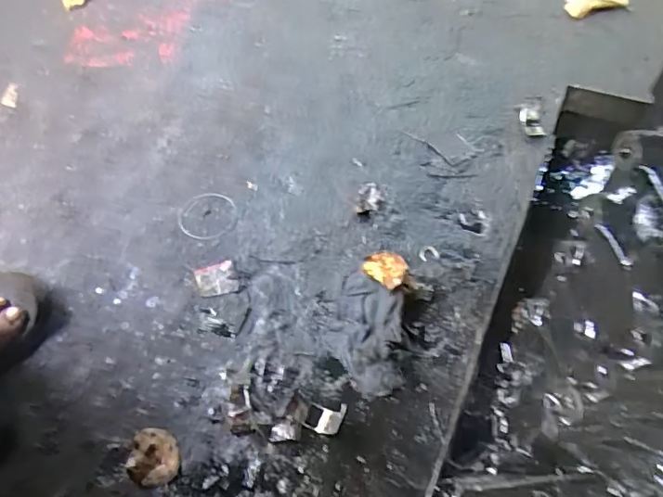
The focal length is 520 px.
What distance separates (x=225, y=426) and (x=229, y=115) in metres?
0.50

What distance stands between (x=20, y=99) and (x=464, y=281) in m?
0.78

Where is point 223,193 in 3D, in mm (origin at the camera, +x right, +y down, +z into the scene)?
(-152, -78, 732)

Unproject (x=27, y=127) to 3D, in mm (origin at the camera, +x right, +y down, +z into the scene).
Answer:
(-491, -196, 841)

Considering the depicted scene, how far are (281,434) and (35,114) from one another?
27.15 inches

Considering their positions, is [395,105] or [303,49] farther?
[303,49]

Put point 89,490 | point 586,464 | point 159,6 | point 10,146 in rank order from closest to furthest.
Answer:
point 586,464 < point 89,490 < point 10,146 < point 159,6

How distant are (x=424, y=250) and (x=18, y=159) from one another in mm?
629

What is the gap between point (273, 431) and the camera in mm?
535

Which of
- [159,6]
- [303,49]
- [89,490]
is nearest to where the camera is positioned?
[89,490]

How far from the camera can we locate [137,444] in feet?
1.74

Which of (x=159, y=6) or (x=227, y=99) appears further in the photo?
(x=159, y=6)

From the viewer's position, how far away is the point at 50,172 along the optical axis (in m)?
0.77

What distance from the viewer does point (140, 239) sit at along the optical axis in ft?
2.25

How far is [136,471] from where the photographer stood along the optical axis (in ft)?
1.69

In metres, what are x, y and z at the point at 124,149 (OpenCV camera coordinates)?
(-0.315, -0.151, 0.792)

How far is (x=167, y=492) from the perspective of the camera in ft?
1.66

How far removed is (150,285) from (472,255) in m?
0.41

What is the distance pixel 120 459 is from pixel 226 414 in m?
0.11

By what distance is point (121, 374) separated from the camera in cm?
58.2

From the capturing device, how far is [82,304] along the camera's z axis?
63.6 centimetres

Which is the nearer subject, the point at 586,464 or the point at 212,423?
the point at 586,464

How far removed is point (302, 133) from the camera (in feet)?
2.67
